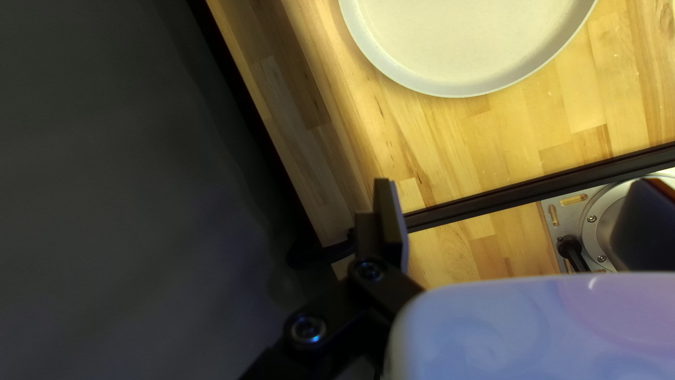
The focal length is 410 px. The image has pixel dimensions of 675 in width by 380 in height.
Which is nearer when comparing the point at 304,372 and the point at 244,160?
the point at 304,372

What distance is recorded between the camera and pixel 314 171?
1.694 feet

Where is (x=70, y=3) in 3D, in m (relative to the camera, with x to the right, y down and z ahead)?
(-0.279, -0.195, 0.426)

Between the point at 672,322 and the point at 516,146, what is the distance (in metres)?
0.415

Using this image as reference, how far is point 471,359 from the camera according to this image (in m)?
0.064

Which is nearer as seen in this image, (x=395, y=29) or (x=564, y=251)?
(x=395, y=29)

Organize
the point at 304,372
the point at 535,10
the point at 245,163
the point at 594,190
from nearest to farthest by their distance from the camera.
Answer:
the point at 304,372 → the point at 535,10 → the point at 594,190 → the point at 245,163

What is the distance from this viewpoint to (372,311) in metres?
0.097

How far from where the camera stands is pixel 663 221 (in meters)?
0.125

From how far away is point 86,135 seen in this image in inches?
15.62

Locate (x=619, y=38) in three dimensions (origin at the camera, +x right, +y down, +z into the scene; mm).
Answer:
(275, -147, 388)

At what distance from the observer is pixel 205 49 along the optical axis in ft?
2.089

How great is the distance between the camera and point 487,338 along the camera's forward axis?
0.067m

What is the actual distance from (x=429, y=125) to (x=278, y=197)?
0.333m

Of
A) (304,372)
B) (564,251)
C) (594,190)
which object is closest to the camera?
(304,372)

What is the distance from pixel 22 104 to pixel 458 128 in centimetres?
42.0

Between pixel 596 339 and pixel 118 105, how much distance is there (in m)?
0.487

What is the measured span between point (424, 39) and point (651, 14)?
0.209 meters

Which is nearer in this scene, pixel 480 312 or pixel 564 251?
pixel 480 312

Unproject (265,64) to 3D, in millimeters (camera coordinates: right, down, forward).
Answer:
(-85, -148, 476)

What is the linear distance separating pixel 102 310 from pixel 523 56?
470 millimetres

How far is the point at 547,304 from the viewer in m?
0.072

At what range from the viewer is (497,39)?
16.15 inches
